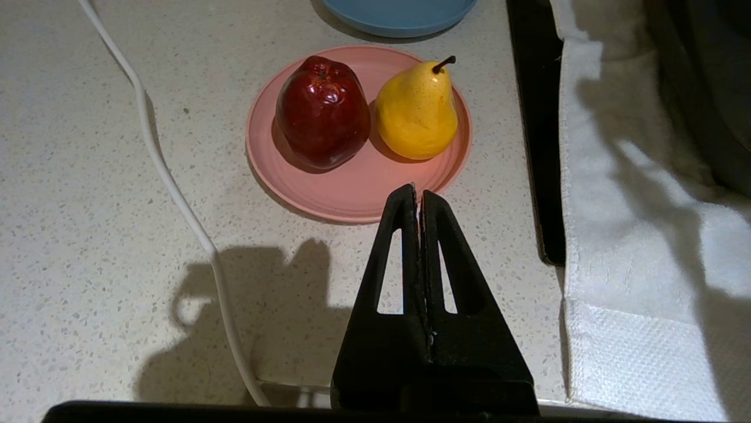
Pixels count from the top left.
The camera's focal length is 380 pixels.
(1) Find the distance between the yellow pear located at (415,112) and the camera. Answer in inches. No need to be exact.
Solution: around 12 in
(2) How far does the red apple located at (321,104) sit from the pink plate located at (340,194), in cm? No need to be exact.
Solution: around 8 cm
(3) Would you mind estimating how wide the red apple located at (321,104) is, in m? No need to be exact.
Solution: around 0.07 m
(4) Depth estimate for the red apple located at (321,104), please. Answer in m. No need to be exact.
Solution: around 0.27 m
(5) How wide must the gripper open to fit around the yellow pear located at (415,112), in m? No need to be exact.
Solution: around 0.06 m
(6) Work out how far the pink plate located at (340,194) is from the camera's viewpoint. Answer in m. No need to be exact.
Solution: around 0.32 m
